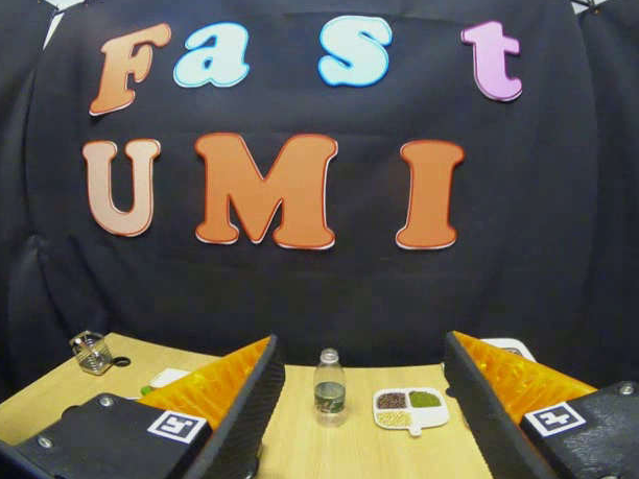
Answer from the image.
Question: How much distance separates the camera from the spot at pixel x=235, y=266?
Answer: 850mm, roughly.

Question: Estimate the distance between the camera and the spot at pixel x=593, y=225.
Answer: The spot at pixel x=593, y=225 sits about 754mm away.

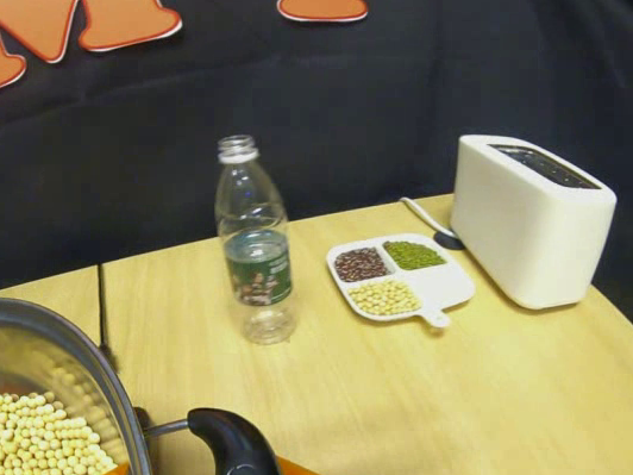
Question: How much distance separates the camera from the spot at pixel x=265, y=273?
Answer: 334mm, roughly.

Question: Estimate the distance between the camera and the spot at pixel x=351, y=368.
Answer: The spot at pixel x=351, y=368 sits about 349mm away.

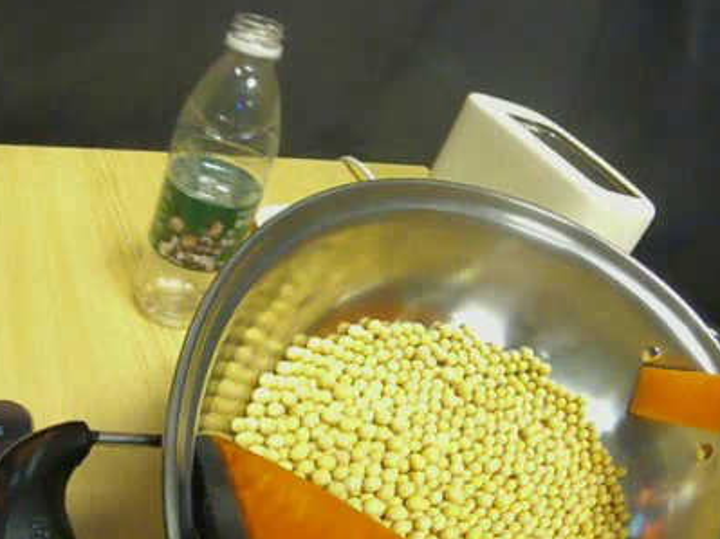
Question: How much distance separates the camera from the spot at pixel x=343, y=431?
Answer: 223mm, roughly.

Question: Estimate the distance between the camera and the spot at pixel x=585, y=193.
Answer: The spot at pixel x=585, y=193 sits about 443mm away.

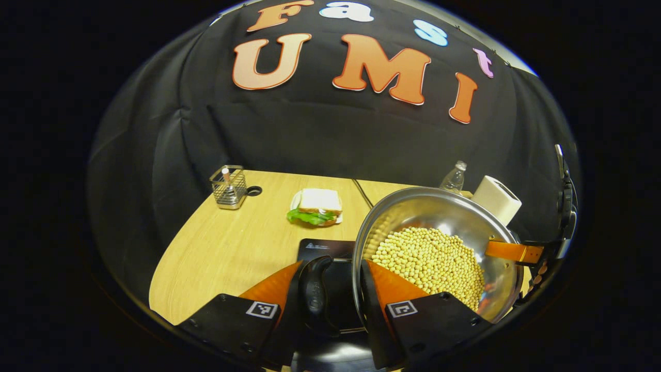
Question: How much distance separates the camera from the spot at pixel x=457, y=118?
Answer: 539mm, roughly.

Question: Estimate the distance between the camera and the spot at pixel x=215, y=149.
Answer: The spot at pixel x=215, y=149 sits about 613mm away.

